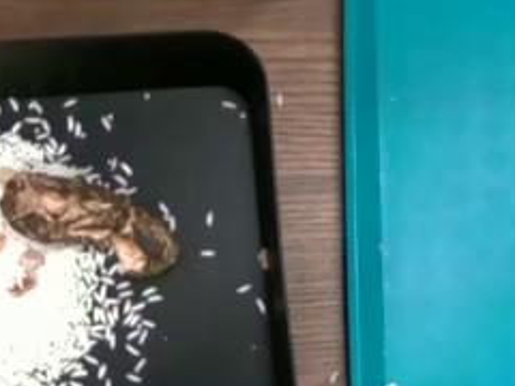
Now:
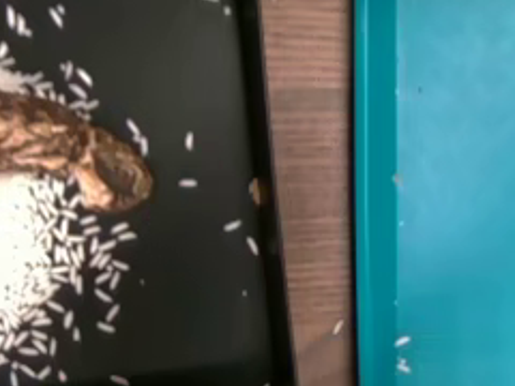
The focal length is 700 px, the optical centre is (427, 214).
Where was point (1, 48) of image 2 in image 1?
[61, 147]
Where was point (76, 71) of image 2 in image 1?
[119, 165]
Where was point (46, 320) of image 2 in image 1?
[83, 372]
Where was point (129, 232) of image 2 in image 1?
[157, 295]
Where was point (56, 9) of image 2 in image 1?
[107, 117]
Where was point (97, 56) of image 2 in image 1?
[137, 153]
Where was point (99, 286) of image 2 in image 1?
[130, 341]
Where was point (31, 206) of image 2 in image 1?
[76, 274]
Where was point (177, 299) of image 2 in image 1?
[195, 352]
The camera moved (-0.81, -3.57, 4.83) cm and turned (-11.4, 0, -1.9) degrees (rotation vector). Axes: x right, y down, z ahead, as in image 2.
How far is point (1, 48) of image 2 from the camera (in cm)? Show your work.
Same point in image 1: (61, 147)
Lens distortion: too large to triangulate
Estimated depth ≈ 24.5 cm
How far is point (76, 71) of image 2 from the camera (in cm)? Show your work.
Same point in image 1: (119, 165)
Lens distortion: small
Corrected for the turn = (119, 165) rotated by (11.4, 0, 1.9) degrees = (112, 10)
Disparity in y = 10 - 71 = -61 px
Pixels from centre = 10 - 214 = -204 px
Depth = (focal length × move down - pixels from centre × move ahead) / disparity = (700 × (-3.57) - (-204) × 4.83) / (-61) = (-2499 - (-985.32)) / (-61) = -1513.68 / (-61) = 24.8 cm
